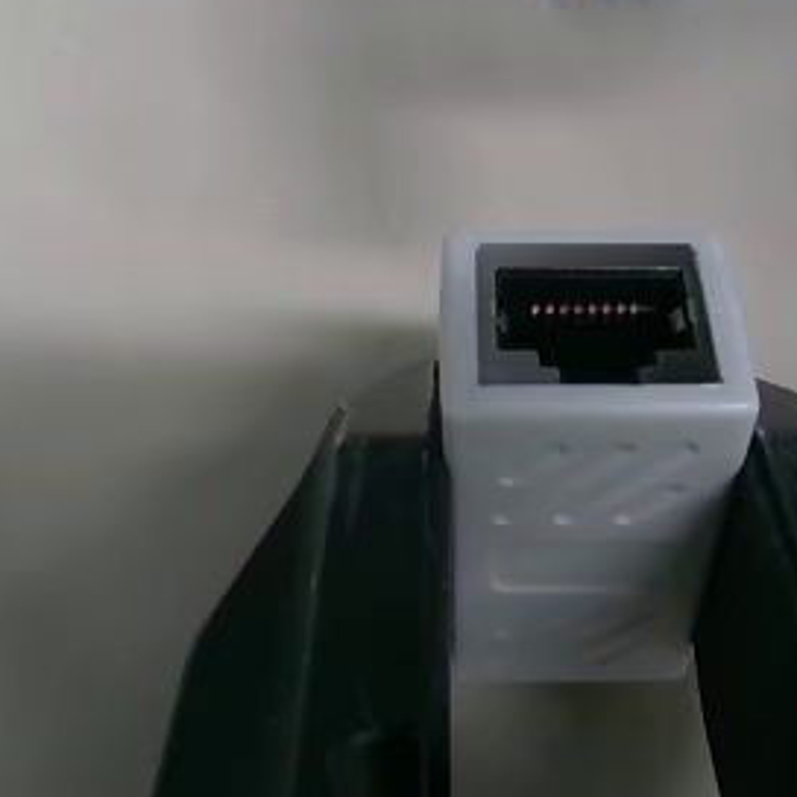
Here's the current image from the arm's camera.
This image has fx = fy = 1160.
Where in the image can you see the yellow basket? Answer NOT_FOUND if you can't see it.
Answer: NOT_FOUND
